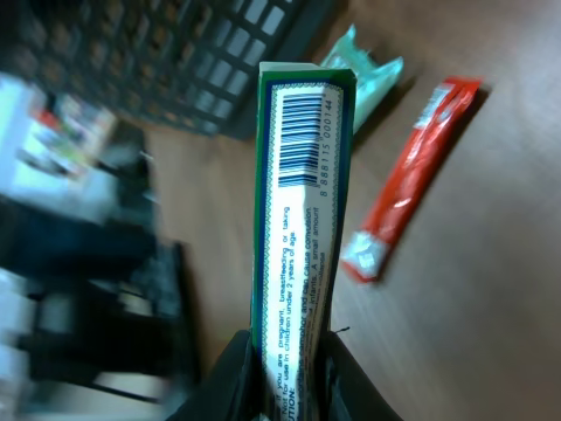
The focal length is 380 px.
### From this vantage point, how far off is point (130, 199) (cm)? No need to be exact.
About 271 centimetres from the camera.

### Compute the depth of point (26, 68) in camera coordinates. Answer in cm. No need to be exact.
Looks like 33 centimetres.

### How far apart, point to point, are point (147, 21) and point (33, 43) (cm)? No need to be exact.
About 9 centimetres, straight-line.

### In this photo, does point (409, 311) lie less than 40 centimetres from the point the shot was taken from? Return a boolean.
True

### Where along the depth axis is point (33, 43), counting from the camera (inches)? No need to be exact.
It's about 12 inches away.

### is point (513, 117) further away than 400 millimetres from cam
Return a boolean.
False

